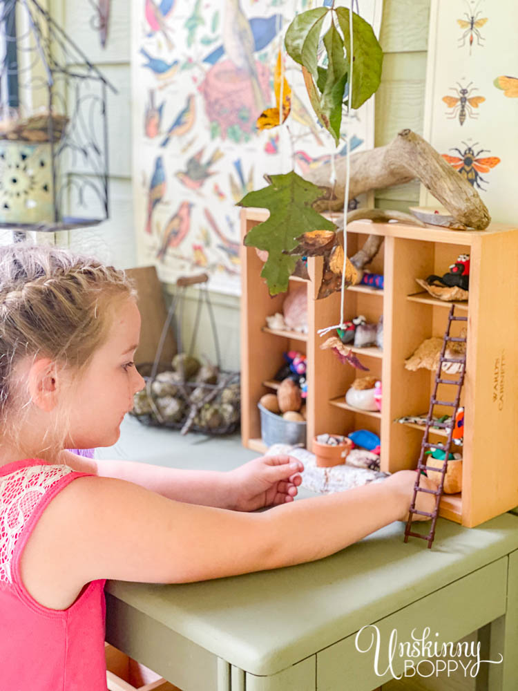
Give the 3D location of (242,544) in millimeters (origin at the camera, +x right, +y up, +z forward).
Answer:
(-20, -247, 1033)

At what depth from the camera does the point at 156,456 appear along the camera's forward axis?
160 cm

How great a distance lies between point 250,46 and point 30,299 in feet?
3.16

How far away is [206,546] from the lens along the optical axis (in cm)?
100

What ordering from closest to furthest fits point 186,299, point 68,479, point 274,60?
point 68,479, point 274,60, point 186,299

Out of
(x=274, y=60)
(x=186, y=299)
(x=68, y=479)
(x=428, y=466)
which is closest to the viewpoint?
(x=68, y=479)

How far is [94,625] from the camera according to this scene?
104 cm

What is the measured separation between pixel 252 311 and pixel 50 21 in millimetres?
849

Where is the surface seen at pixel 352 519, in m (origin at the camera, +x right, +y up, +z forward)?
(0.13, -0.24, 1.14)

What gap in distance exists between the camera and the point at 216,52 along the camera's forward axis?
5.89 ft

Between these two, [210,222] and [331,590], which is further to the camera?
[210,222]

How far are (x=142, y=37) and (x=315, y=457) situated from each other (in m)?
1.11

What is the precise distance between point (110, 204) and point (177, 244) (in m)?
0.29

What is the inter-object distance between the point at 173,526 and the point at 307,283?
67 cm

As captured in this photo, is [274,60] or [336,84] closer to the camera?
[336,84]

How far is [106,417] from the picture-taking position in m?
1.02

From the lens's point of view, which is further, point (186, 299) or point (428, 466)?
point (186, 299)

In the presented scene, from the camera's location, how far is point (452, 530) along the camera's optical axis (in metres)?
1.24

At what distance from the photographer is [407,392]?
4.55ft

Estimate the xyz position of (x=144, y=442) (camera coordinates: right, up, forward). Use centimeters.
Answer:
(-23, -20, 168)

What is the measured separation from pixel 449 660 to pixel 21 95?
1.74 m

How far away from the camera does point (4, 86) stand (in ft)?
7.22

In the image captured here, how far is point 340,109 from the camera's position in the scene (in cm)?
103
